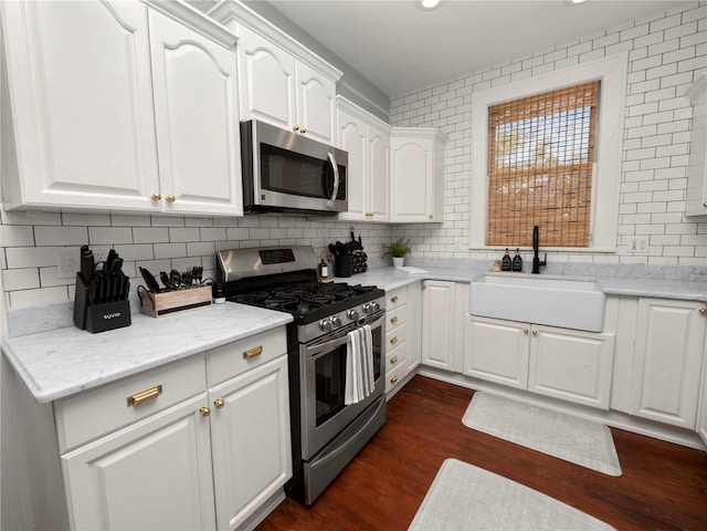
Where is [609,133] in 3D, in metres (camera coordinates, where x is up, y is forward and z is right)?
(1.02, 2.44, 1.98)

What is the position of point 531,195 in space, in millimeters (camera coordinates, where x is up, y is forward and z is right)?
(624, 2801, 1586)

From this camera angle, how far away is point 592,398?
2143 millimetres

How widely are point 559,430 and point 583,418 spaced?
292 millimetres

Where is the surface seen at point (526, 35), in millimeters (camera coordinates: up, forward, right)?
(1795, 2467, 1354)

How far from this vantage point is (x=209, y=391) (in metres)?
1.16

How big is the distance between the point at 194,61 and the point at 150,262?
0.96 m

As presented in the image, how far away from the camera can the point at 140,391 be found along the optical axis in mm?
973

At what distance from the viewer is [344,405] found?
175cm

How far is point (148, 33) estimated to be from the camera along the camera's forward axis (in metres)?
1.24

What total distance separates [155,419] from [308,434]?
0.72 m

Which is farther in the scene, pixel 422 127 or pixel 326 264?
pixel 422 127

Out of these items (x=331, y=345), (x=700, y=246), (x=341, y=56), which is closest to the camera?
(x=331, y=345)

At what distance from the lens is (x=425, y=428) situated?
2125 millimetres

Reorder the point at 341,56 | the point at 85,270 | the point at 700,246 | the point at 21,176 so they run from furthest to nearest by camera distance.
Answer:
1. the point at 341,56
2. the point at 700,246
3. the point at 85,270
4. the point at 21,176

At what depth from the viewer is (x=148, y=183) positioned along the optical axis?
1.27 meters

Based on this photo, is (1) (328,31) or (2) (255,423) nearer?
(2) (255,423)

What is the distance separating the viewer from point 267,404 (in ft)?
4.55

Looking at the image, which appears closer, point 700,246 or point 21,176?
point 21,176

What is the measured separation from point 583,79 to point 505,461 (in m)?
2.85

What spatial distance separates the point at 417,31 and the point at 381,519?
3094mm

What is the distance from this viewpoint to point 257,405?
4.40 ft

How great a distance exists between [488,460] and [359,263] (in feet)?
5.68
